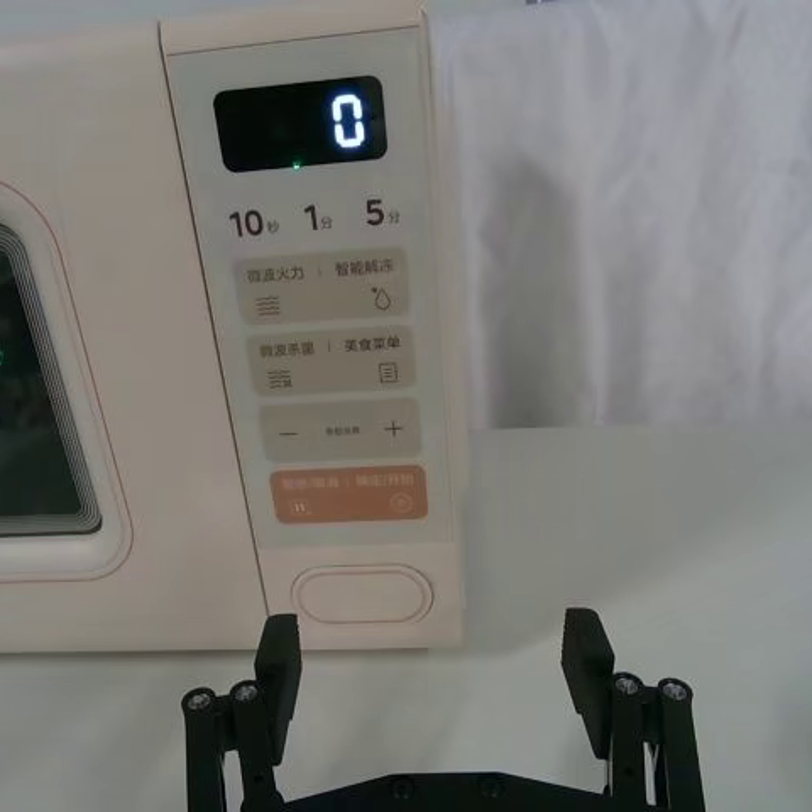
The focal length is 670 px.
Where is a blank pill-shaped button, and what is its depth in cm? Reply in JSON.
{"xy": [362, 598], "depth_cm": 27.1}
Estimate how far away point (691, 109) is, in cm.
48.9
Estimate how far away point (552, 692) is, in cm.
27.0
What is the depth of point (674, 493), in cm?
40.5
